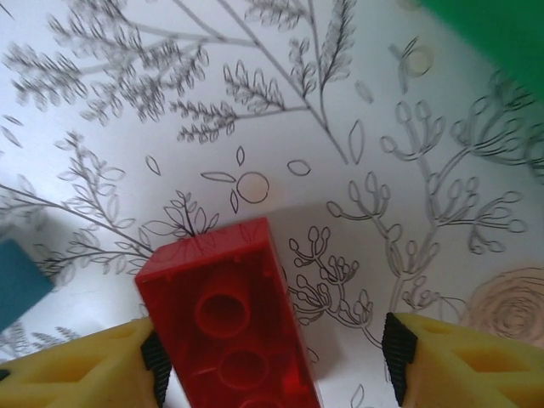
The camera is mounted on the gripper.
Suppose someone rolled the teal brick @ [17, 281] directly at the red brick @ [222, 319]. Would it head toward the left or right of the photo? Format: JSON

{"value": "right"}

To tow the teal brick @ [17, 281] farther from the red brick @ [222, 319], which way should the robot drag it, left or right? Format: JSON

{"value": "left"}

